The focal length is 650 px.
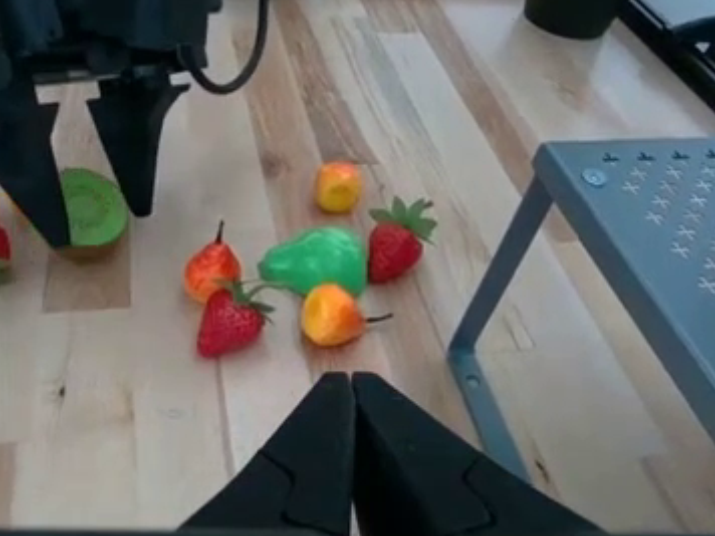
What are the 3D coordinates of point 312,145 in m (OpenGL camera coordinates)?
(-0.033, 0.087, -0.465)

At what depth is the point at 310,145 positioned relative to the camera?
465 mm

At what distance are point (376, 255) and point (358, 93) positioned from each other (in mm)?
197

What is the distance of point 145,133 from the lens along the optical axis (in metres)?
0.36

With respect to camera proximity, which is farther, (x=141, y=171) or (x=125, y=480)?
(x=141, y=171)

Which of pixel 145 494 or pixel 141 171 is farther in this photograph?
pixel 141 171

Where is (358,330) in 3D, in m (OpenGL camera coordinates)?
(0.000, -0.033, -0.344)

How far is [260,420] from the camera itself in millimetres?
309

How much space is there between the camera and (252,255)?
38.1 cm

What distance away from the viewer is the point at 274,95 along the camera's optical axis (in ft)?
1.65

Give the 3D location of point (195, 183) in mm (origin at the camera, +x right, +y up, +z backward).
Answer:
(-105, 55, -417)

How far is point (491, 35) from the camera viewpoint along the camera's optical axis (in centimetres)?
62.9

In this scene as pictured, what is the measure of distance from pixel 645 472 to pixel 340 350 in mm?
161

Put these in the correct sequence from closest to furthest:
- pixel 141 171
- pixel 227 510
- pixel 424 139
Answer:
pixel 227 510, pixel 141 171, pixel 424 139

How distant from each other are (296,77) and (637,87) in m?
0.31

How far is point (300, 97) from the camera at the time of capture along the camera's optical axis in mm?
505

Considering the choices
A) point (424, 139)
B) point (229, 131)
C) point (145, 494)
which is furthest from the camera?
point (424, 139)

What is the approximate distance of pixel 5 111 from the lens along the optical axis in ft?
0.89

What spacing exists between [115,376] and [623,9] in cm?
62.3

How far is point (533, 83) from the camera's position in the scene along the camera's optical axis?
579 mm

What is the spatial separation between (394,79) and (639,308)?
0.37 m

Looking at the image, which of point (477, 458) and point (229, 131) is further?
point (229, 131)

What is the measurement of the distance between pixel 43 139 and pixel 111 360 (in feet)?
0.36
